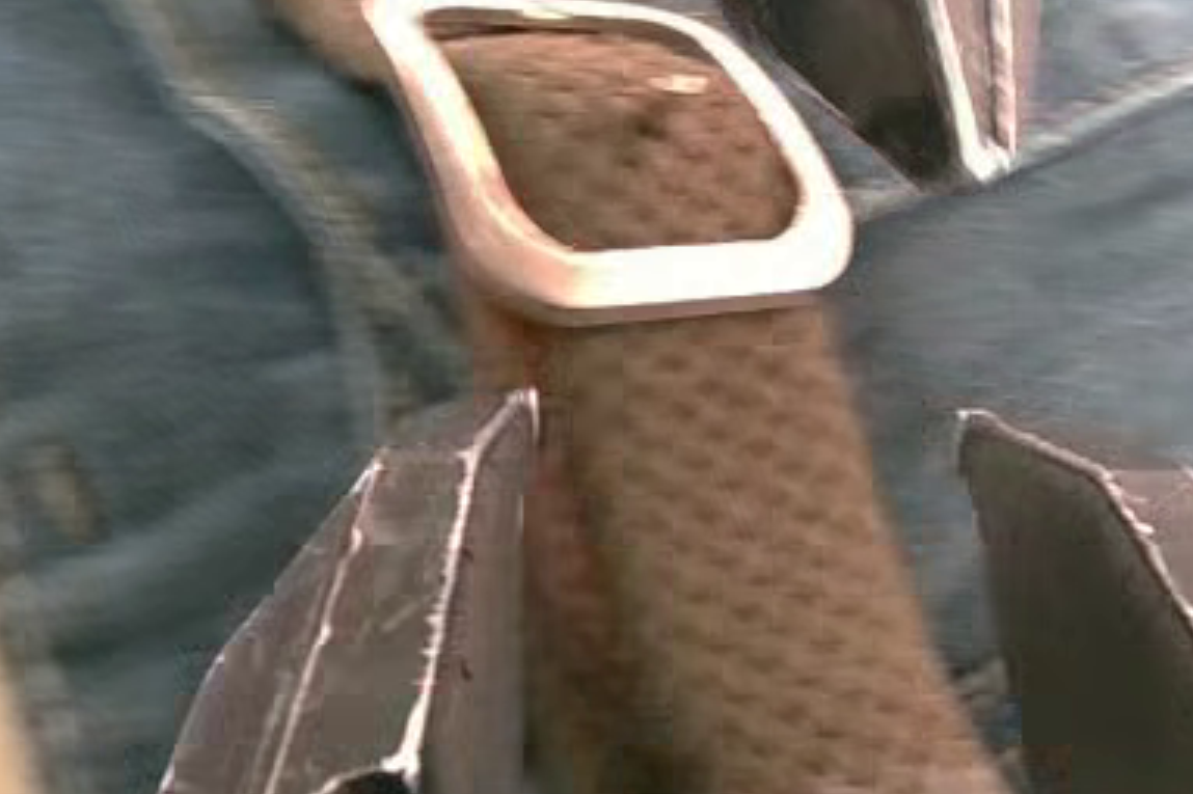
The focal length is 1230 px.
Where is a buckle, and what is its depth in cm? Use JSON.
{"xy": [571, 288], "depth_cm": 10.9}
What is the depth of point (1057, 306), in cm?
15.0
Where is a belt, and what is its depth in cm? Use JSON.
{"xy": [774, 779], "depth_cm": 9.1}
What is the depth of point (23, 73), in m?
0.129
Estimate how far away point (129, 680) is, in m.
0.106
